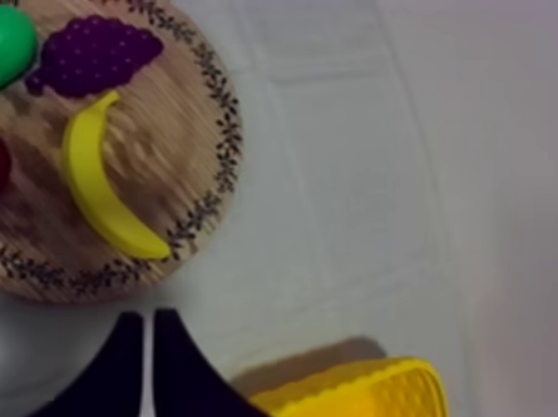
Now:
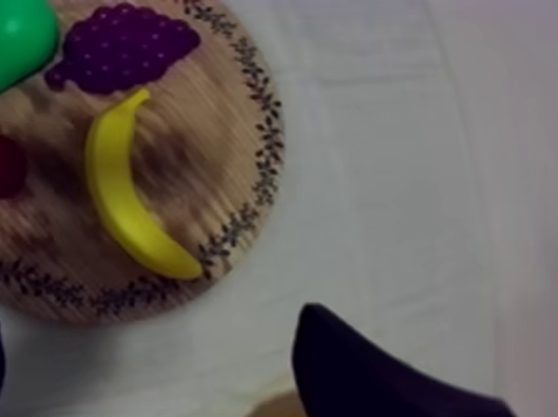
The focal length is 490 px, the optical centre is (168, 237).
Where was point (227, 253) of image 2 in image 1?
[193, 236]
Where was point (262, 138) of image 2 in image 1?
[222, 132]
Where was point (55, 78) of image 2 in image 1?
[35, 82]
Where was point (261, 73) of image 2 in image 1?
[219, 74]
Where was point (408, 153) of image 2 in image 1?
[361, 142]
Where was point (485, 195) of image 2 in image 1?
[440, 180]
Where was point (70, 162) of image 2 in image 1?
[49, 158]
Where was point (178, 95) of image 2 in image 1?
[144, 96]
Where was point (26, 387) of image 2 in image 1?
[14, 365]
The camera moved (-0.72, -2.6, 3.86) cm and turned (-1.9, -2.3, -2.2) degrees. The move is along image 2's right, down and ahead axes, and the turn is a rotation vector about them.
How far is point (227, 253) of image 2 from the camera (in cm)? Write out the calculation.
In image 1: (193, 236)
Lens distortion: small
With the camera's turn undone = (193, 236) rotated by (1.9, 2.3, 2.2) degrees = (213, 221)
Shift in y = 221 - 253 = -32 px
Pixels from centre = 221 - 237 = -16 px
Depth = (focal length * move down - pixels from centre * move ahead) / shift = (490 * (-2.6) - (-16) * 3.86) / (-32) = (-1274 - (-61.76)) / (-32) = -1212.24 / (-32) = 37.9 cm
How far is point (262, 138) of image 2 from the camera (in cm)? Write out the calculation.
In image 1: (222, 132)
Lens distortion: small
With the camera's turn undone = (222, 132) rotated by (1.9, 2.3, 2.2) degrees = (247, 117)
Shift in y = 117 - 138 = -21 px
Pixels from centre = 117 - 237 = -120 px
Depth = (focal length * move down - pixels from centre * move ahead) / shift = (490 * (-2.6) - (-120) * 3.86) / (-21) = (-1274 - (-463.2)) / (-21) = -810.8 / (-21) = 38.6 cm
